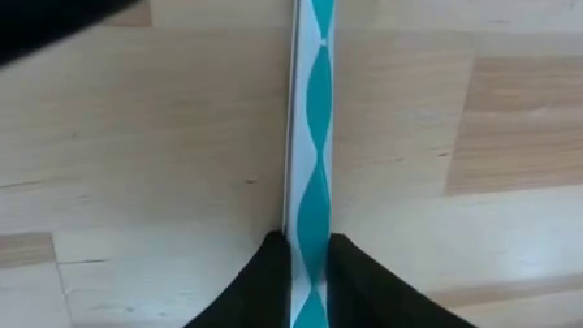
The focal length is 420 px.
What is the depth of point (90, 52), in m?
0.079
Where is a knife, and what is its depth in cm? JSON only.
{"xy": [311, 139], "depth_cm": 9.5}
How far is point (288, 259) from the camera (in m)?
0.092
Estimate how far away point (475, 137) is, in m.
0.101
